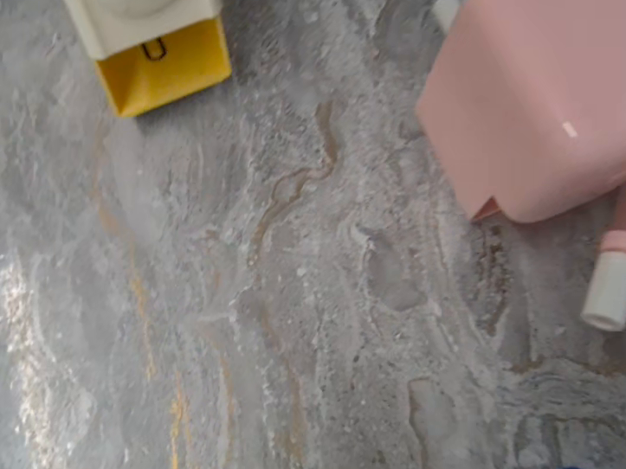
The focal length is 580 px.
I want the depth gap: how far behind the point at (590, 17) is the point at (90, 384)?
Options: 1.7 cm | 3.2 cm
3.2 cm
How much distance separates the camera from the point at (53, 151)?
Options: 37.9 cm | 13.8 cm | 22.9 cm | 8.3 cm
22.9 cm
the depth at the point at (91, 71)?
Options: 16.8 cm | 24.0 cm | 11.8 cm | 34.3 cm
24.0 cm
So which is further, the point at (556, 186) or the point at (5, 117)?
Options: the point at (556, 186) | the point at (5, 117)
the point at (5, 117)
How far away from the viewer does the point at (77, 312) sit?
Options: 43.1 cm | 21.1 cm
21.1 cm
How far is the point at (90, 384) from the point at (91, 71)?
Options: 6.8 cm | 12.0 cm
12.0 cm
